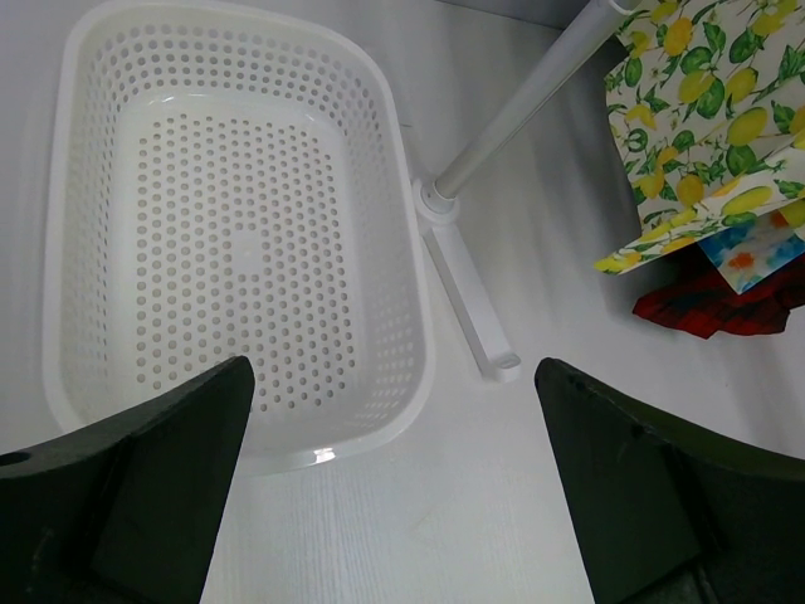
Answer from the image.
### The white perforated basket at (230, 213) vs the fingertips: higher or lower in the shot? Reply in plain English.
The white perforated basket at (230, 213) is higher in the shot.

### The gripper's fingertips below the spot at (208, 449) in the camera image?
No.

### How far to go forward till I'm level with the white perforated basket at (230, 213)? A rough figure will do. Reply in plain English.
243 mm or so.

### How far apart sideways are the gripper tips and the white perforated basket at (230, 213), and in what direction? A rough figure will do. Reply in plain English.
Roughly 146 mm left.

